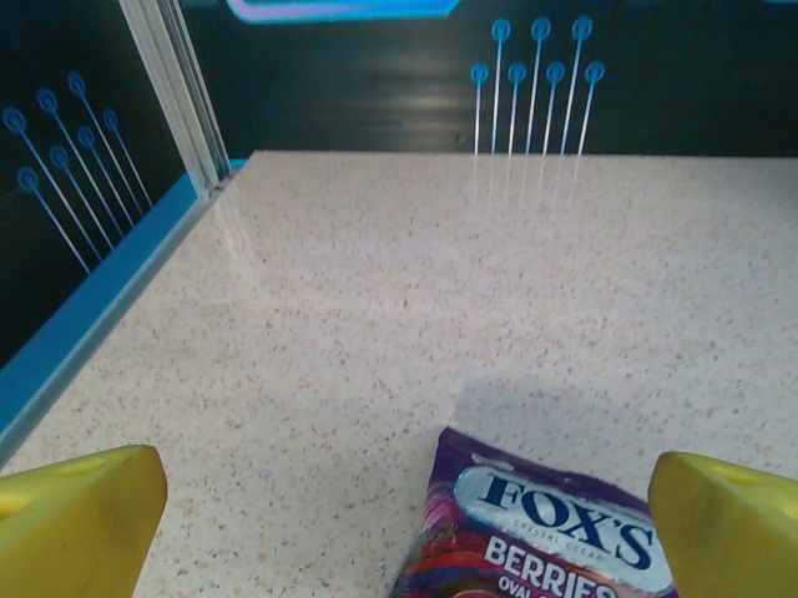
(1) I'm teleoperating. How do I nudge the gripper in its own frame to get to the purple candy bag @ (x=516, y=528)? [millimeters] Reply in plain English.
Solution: Roughly 49 millimeters to the right, 115 millimeters down and 77 millimeters forward.
